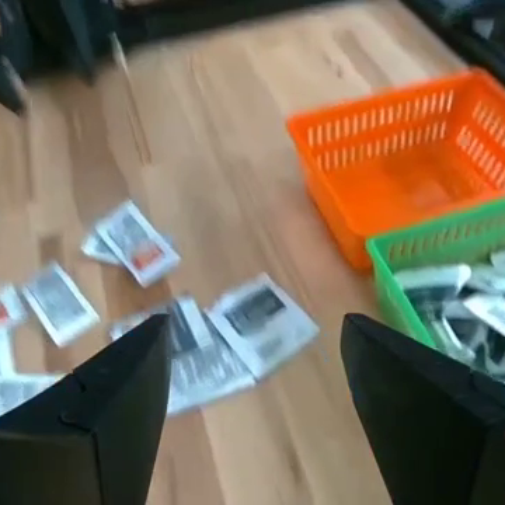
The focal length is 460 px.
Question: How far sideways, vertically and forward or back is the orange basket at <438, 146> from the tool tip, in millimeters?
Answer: 163mm right; 8mm up; 270mm forward

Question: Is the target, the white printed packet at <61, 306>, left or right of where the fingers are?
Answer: Left

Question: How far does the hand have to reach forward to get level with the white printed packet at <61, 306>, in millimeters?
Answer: 177mm

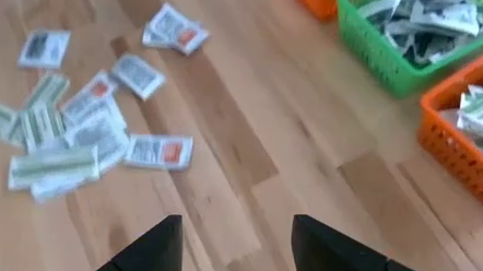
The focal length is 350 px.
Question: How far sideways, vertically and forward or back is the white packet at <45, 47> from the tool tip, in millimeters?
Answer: 202mm left; 43mm up; 337mm forward

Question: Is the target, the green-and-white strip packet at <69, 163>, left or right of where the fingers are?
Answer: Left

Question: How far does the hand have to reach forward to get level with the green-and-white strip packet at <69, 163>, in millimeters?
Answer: 223mm

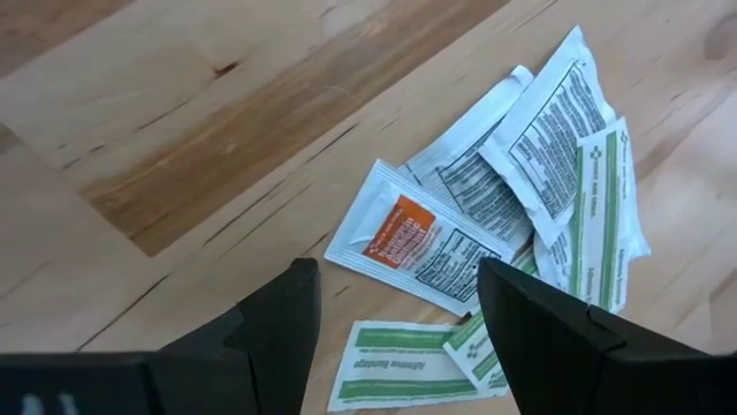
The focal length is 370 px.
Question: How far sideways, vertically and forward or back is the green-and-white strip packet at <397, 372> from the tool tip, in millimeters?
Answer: 1mm left; 38mm down; 2mm forward

